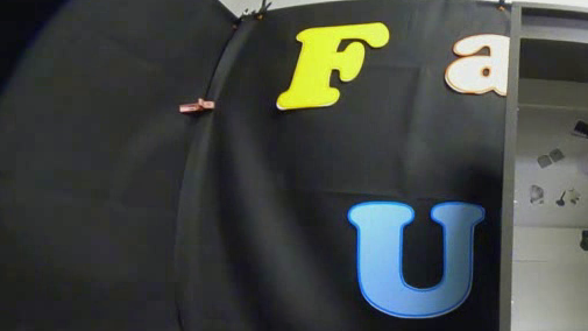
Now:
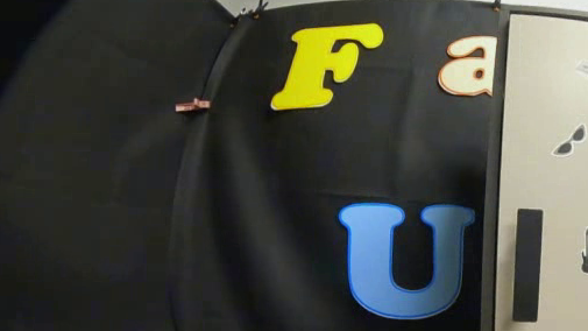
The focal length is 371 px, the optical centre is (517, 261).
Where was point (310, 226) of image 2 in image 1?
[318, 226]
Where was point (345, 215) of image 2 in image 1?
[354, 214]
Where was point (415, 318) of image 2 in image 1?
[426, 317]
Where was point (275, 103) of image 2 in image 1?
[281, 102]
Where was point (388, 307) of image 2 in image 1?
[398, 306]
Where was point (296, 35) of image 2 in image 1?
[300, 35]
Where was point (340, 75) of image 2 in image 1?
[346, 74]
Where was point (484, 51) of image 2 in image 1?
[490, 50]
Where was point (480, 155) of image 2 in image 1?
[490, 153]
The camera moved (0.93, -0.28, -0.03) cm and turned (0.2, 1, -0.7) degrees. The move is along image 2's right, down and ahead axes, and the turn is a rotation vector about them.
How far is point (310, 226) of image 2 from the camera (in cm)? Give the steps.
Match in image 1: (318, 226)
Lens distortion: too large to triangulate
Estimated depth ≈ 80.9 cm
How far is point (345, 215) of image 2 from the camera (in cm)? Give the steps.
Match in image 1: (354, 214)
Lens distortion: too large to triangulate
Estimated depth ≈ 83.7 cm
